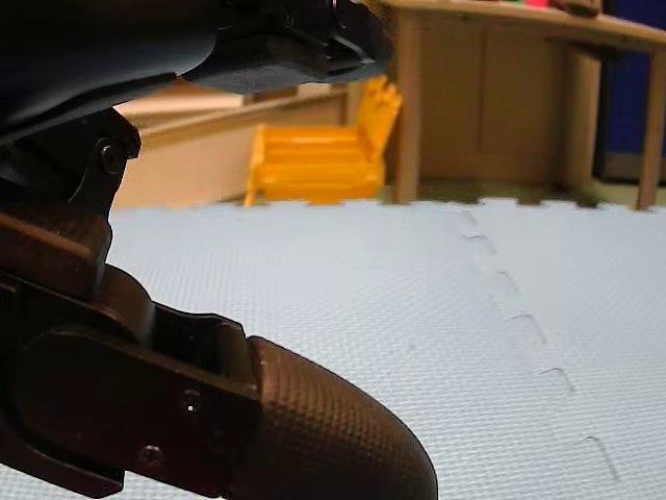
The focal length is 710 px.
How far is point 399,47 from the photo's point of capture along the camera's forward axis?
150.7cm

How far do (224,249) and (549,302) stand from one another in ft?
0.696

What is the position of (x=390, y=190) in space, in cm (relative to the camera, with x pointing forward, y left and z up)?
(165.6, -23.1, 21.7)

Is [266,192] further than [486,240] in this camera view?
Yes

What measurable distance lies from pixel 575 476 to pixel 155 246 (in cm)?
32.4

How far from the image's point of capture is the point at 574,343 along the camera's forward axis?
33.8 cm

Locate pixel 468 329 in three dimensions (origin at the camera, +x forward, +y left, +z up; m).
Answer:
(0.356, -0.091, -0.024)

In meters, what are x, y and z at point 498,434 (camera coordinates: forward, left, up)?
(0.275, -0.085, -0.063)

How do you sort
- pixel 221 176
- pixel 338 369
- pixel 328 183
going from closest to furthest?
pixel 338 369 → pixel 328 183 → pixel 221 176

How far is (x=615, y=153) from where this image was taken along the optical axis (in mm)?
2294

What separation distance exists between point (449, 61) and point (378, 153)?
78.2 cm

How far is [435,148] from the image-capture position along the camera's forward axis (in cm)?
231.3

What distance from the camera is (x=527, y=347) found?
33.7 cm

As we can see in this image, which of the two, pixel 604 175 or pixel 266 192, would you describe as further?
pixel 604 175

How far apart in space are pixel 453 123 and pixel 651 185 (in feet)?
2.746

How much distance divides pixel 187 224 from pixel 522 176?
6.744ft

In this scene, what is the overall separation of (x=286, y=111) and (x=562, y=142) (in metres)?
0.969

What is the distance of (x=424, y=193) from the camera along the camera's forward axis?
2.208m

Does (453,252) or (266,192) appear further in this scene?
(266,192)

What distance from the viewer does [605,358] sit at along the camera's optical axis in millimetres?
321

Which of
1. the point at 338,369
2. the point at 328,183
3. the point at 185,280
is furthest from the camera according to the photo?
the point at 328,183

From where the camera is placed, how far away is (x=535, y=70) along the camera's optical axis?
217.3 centimetres

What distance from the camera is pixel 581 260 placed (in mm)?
430
